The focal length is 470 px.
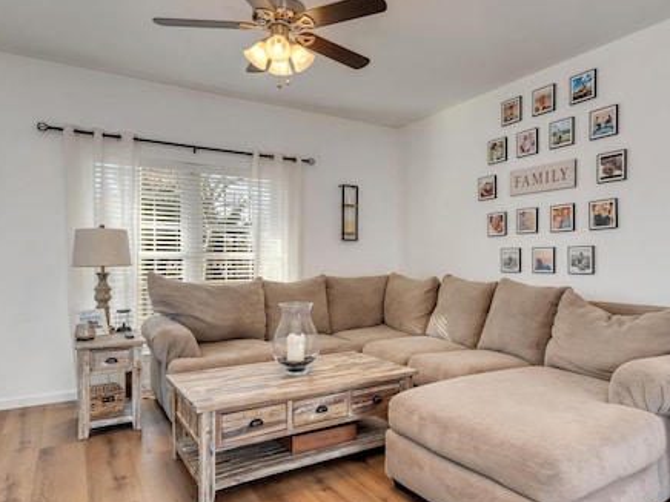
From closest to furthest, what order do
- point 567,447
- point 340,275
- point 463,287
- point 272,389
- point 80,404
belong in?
point 567,447, point 272,389, point 80,404, point 463,287, point 340,275

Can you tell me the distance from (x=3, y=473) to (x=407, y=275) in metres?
3.50

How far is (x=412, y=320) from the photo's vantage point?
3872 millimetres

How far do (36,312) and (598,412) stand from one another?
3.71 m

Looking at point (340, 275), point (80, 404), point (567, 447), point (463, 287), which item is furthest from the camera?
point (340, 275)

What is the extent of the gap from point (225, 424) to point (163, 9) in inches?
90.6

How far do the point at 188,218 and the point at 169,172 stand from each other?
0.39 m

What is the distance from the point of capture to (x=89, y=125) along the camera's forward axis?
381 cm

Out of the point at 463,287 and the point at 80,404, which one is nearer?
the point at 80,404

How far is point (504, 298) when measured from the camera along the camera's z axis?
307 centimetres

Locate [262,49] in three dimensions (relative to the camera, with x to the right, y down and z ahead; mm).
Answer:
(-335, -958, 2348)

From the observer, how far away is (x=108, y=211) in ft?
12.5

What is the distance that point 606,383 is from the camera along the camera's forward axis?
7.32 ft

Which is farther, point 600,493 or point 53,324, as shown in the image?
point 53,324

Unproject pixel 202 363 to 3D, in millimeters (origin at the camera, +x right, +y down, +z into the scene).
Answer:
(-793, 689, 2939)

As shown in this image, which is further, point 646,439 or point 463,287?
point 463,287

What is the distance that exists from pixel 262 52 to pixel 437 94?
209cm

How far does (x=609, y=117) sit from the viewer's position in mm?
2929

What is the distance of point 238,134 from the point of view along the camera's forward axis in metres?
4.32

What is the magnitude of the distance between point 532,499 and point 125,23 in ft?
10.8

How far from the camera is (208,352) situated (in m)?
3.18

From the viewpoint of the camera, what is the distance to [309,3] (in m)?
2.70

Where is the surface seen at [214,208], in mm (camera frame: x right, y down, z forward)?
(-1012, -361, 4201)
